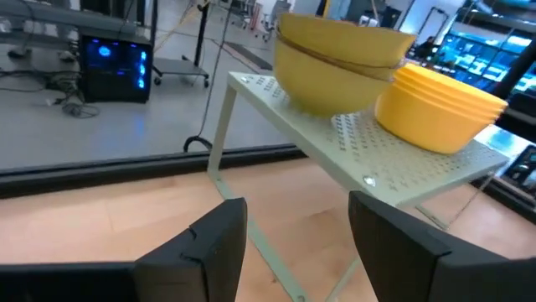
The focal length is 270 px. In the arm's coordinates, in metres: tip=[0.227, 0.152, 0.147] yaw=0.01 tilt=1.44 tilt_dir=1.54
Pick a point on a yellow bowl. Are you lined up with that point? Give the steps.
Yellow bowl: at (328, 91)
Going straight down, the gripper lands: below the picture
Offset right in the picture ≈ 0.030 m
Offset up in the picture ≈ 0.129 m
Picture right, in the arm's axes = (cos(yaw), sin(yaw)) = (cos(0.01), sin(0.01)) = (1.000, 0.010)
Picture up, in the arm's axes = (-sin(yaw), cos(yaw)) = (-0.010, 1.000)
Move = offset right × picture right + offset up × picture up = 0.030 × (1.000, 0.010) + 0.129 × (-0.010, 1.000) = (0.029, 0.129) m
Target = tip + move = (0.227, 0.152) + (0.029, 0.129) = (0.256, 0.281) m
Length of the move = √(0.029² + 0.129²) = 0.132 m
Lined up (within 0.02 m)? 0.132 ≥ 0.02, so no
